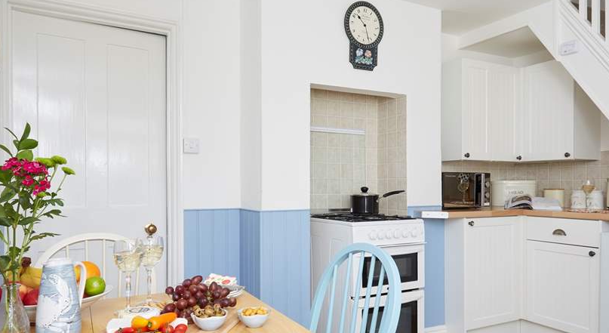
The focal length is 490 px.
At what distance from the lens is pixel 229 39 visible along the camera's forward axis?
3.31 m

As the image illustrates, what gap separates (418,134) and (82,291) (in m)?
2.59

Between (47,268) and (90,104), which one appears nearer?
(47,268)

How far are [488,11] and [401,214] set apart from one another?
1659mm

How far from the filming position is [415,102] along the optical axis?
11.4 feet

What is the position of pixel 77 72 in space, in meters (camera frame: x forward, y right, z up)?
(3.03, -1.31, 0.54)

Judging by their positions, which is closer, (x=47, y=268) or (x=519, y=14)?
(x=47, y=268)

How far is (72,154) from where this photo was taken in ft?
9.80

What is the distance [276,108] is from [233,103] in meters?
0.40

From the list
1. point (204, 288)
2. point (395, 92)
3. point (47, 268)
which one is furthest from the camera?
point (395, 92)

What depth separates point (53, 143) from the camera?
2944 millimetres

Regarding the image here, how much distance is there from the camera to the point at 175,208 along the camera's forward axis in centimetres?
310

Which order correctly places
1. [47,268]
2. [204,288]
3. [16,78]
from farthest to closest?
[16,78] → [204,288] → [47,268]

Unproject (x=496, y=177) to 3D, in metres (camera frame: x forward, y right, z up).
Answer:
(4.19, 1.71, -0.09)

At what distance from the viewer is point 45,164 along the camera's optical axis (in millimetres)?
1224

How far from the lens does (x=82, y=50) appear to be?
3.06m

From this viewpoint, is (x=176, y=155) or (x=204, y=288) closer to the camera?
(x=204, y=288)

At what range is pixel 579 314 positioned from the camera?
9.77ft

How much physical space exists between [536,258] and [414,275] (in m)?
1.02

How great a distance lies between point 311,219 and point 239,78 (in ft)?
3.43

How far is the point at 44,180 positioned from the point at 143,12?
2.13 m

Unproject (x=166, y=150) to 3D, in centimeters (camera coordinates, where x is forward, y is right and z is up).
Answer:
(321, -87, 10)

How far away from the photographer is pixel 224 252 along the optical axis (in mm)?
3227
